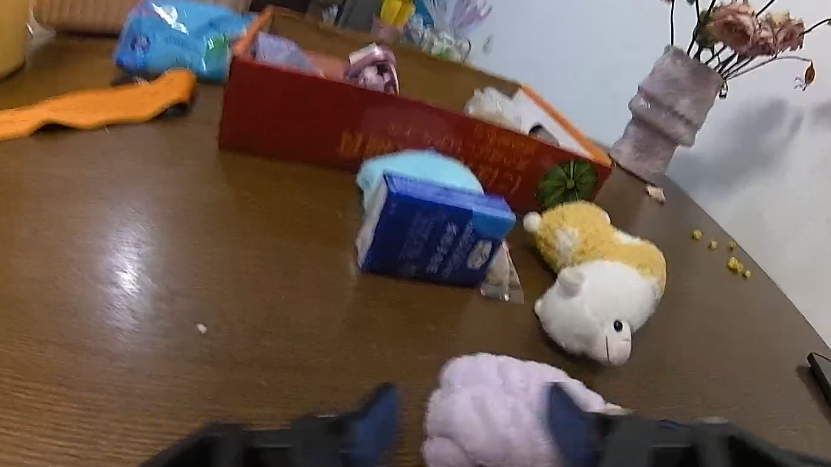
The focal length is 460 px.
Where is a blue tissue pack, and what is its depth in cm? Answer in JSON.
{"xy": [426, 231], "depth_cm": 23.3}
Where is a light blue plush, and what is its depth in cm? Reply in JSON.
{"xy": [423, 165], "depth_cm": 29.5}
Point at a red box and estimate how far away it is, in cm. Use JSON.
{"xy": [278, 113], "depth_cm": 26.8}
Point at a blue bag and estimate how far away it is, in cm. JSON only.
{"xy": [166, 33], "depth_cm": 30.6}
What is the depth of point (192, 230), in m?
0.21
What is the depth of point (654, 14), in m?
1.01
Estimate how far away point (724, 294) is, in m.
0.49
